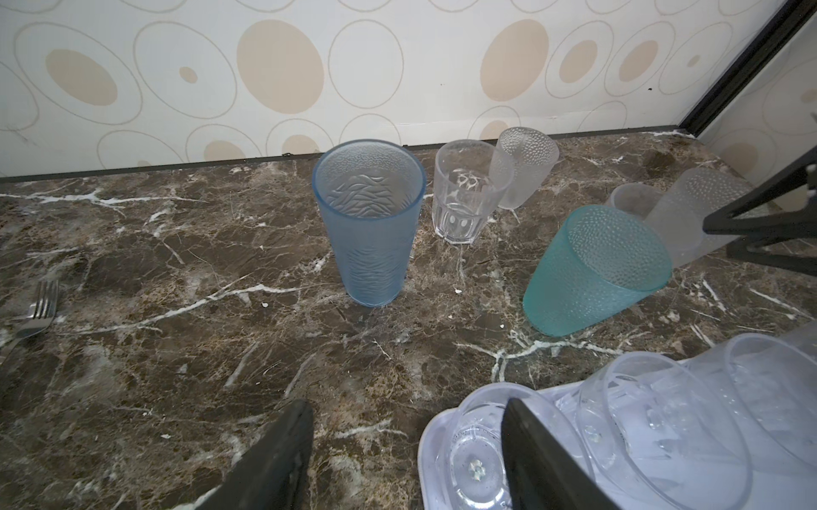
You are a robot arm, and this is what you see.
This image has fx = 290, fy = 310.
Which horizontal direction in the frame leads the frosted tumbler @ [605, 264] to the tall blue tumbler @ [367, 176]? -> Left
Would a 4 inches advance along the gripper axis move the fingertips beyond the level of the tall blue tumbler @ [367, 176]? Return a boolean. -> False
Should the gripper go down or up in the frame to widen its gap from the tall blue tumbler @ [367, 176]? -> Down
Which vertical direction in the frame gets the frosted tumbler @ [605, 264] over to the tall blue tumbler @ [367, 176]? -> Up
